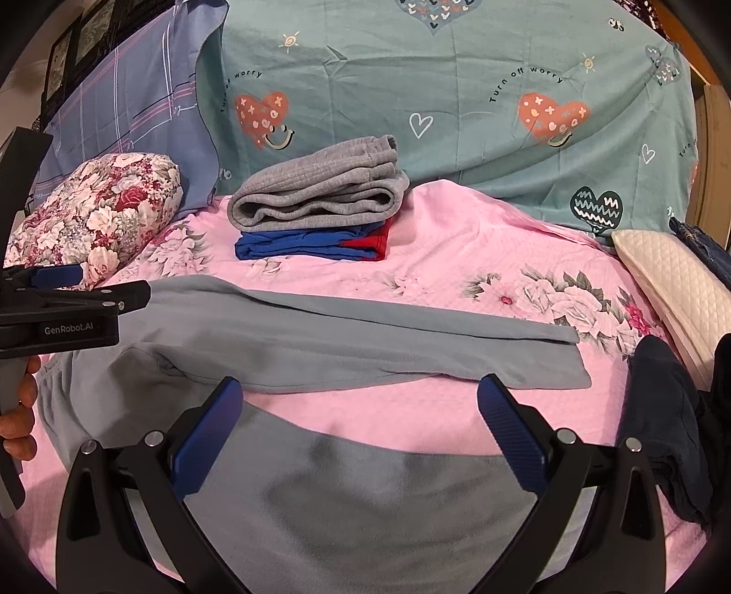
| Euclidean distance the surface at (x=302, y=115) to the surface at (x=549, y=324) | 55.2 centimetres |
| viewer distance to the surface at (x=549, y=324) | 26.0 centimetres |
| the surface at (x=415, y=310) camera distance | 29.0 centimetres |
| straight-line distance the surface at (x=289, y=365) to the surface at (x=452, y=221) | 34.1 centimetres |
